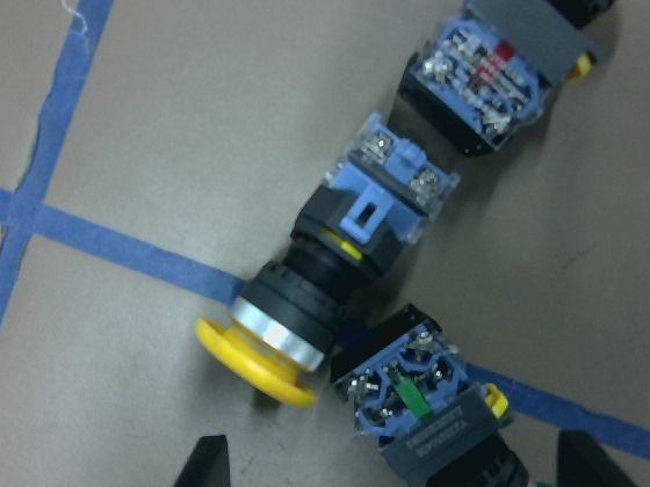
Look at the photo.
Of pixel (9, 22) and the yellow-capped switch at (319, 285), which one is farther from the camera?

Pixel (9, 22)

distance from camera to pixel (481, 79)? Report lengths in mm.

134 millimetres

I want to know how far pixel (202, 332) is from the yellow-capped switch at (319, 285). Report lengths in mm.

32 millimetres

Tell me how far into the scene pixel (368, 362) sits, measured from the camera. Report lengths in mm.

146 millimetres

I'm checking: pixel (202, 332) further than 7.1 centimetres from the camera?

Yes

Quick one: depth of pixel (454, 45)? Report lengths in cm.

13.5 centimetres

